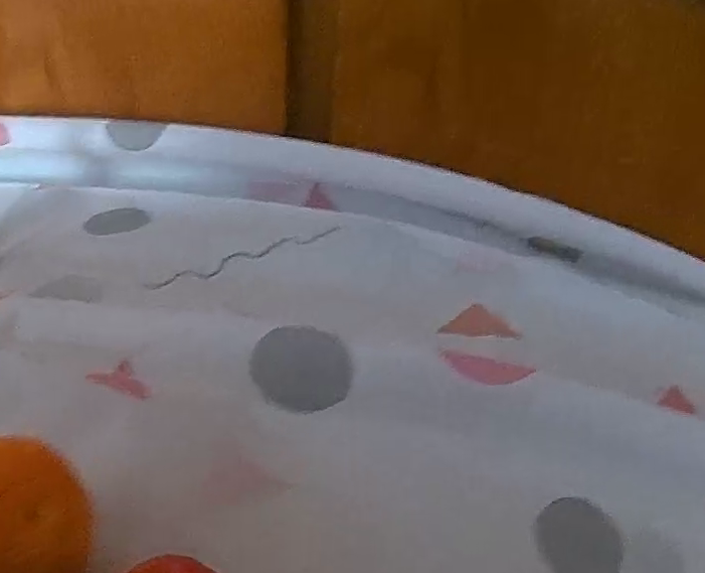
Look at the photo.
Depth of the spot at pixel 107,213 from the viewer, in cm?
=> Close to 27.6cm.
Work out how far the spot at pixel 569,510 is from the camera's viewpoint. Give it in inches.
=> Approximately 6.8in.
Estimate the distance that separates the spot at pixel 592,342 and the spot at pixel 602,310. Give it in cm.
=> Somewhere around 2.7cm.
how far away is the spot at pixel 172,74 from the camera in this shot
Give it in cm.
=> About 31.3cm from the camera.
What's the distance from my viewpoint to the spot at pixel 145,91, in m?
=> About 0.317m from the camera.
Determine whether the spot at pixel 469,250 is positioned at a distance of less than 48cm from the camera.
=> Yes
